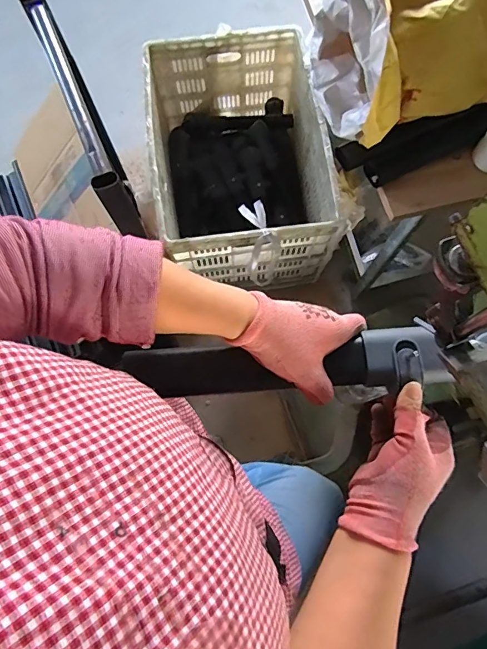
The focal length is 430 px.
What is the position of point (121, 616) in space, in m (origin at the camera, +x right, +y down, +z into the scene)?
(-0.051, 0.121, 0.177)

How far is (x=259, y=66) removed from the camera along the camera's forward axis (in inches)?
54.25

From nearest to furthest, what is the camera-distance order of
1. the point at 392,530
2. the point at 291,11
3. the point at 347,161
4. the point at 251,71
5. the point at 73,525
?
the point at 73,525
the point at 392,530
the point at 347,161
the point at 251,71
the point at 291,11

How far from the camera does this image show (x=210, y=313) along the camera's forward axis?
35.5 centimetres

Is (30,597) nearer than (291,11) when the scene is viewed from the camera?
Yes

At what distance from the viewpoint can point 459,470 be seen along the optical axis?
130.4 centimetres

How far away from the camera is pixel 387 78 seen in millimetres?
608

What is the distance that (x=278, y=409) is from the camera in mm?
1355

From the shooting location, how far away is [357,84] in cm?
71.7

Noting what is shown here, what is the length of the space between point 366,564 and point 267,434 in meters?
1.067

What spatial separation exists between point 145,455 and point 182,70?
1423mm

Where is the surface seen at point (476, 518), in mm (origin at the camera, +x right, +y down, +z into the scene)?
(652, 543, 1195)

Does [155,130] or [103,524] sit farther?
[155,130]

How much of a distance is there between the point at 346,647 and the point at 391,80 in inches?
26.50

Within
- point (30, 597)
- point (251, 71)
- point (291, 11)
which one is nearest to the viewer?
point (30, 597)

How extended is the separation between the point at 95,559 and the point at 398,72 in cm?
68.9

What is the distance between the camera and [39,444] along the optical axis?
0.202 m

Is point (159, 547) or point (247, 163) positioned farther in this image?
point (247, 163)

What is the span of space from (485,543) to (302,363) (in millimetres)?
1116

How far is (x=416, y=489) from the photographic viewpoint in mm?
341

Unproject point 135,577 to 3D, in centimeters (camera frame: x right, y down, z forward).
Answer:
(-4.8, 11.2, 18.9)

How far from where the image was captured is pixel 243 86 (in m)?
1.443

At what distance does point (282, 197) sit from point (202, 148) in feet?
1.064
